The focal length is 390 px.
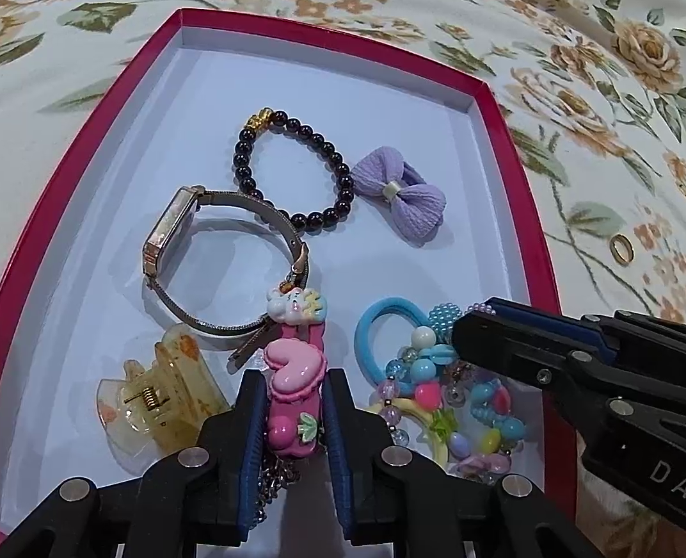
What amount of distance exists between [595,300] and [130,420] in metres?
0.242

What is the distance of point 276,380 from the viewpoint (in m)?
0.111

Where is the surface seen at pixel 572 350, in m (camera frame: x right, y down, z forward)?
(0.073, 0.022, 0.107)

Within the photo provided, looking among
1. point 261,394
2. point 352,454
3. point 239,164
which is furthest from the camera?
point 239,164

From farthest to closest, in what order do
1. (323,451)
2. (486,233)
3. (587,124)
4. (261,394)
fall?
(587,124) → (486,233) → (323,451) → (261,394)

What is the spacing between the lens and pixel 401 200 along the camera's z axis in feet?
0.581

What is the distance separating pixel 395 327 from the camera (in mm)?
158

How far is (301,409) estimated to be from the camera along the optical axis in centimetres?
10.9

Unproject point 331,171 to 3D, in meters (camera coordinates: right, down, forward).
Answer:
(-0.005, -0.053, 0.188)

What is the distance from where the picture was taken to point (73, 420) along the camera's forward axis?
10.5cm

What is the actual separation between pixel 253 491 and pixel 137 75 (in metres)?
0.196

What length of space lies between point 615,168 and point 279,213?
322 millimetres

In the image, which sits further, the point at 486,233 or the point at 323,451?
the point at 486,233

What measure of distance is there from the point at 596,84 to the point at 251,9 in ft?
1.433

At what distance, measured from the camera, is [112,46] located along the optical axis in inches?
8.68

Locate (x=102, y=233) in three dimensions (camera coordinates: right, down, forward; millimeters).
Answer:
(-97, -19, 138)

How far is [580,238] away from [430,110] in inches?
5.17

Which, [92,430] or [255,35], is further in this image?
[255,35]

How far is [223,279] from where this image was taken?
0.481ft

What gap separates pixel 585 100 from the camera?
35.1cm

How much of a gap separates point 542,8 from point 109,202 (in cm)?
61.3

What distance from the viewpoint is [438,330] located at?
14.6cm

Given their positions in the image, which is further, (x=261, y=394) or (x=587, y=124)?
(x=587, y=124)
